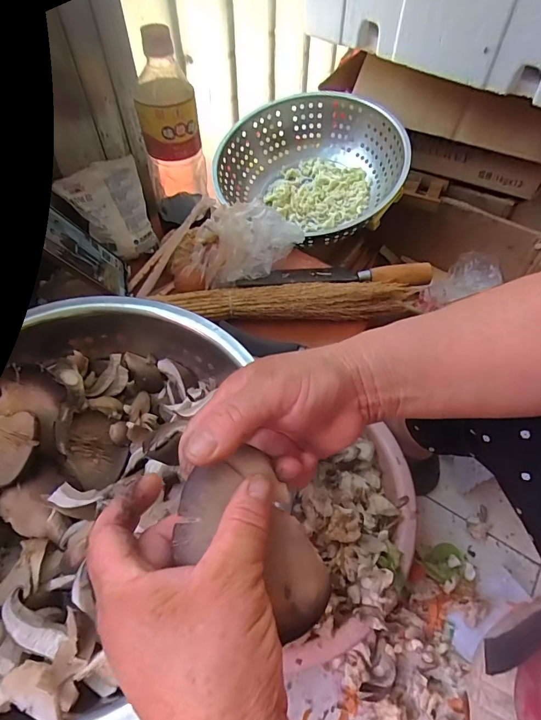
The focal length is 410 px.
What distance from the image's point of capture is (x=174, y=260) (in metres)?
0.59

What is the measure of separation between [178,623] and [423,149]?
94.4cm

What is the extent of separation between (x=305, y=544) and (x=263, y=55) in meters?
0.92

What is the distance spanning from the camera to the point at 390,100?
757 mm

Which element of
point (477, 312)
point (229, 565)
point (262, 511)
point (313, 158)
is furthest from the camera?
point (313, 158)

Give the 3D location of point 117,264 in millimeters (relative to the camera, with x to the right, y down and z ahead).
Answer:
(-212, -133, 574)

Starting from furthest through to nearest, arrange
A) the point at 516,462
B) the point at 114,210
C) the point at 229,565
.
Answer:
the point at 114,210 > the point at 516,462 > the point at 229,565

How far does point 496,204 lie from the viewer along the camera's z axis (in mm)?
810

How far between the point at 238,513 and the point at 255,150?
0.78 metres

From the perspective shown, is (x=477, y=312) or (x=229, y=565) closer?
(x=229, y=565)

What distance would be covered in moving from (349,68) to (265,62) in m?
0.17

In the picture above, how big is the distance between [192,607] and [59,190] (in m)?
0.55

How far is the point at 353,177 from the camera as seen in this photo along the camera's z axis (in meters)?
0.79

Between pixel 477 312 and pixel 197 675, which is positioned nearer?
pixel 197 675

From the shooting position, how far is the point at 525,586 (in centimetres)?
63.9

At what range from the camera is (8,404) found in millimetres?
403

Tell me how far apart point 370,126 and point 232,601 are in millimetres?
816

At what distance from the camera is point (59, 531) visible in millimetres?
372

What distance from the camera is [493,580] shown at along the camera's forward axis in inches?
25.22

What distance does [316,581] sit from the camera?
8.84 inches

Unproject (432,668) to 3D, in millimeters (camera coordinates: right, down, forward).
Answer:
(227, 433, 579)

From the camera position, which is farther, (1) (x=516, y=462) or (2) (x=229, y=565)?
(1) (x=516, y=462)

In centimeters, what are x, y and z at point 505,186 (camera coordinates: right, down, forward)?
(44.7, -33.2, 78.8)
